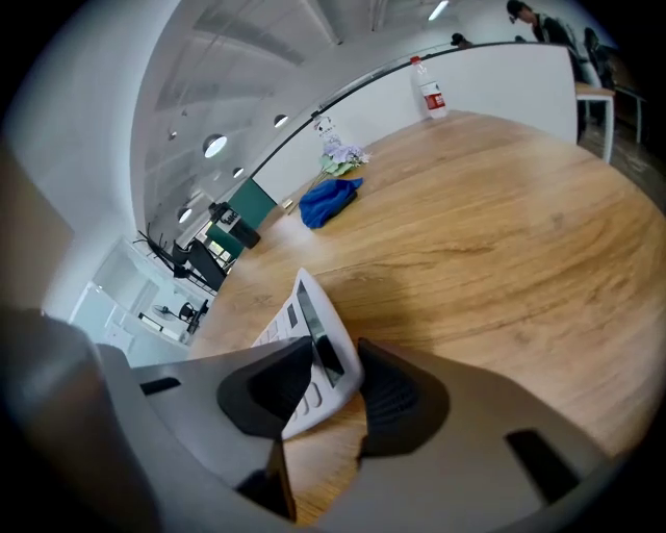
<question>How far from the camera would you say the calculator @ 312,318 is?</question>
<answer>115 mm</answer>
<question>Does pixel 222,335 fall at a range of less than 200 mm from the camera?</question>
<answer>Nope</answer>
<question>depth from camera for pixel 440,166</question>
<answer>198 mm</answer>
